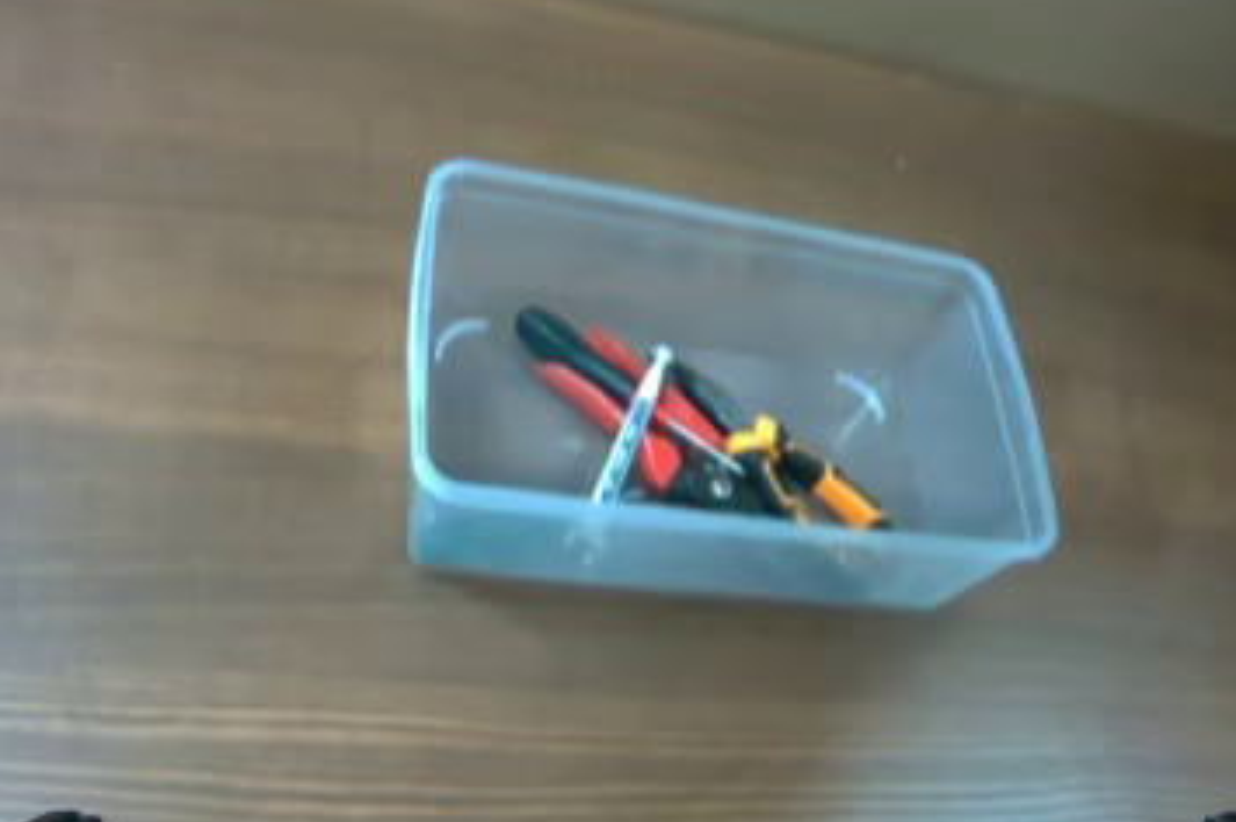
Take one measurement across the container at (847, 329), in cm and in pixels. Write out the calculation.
Real size ≈ 19.5 cm
Opposite edges: (713, 593), (756, 216)
Size in pixels = sqrt((756 - 713)^2 + (593 - 216)^2) = 379 px
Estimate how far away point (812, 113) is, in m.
0.801
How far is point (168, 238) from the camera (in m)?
0.580
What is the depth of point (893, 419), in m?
0.678
